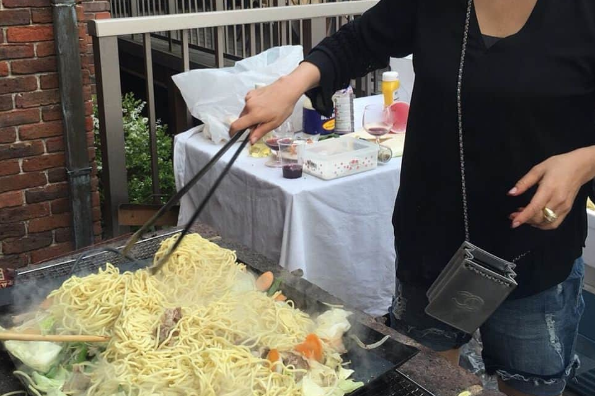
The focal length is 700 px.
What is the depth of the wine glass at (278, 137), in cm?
339.3
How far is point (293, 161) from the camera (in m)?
3.092
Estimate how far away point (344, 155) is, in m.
3.043
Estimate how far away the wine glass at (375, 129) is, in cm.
372.7
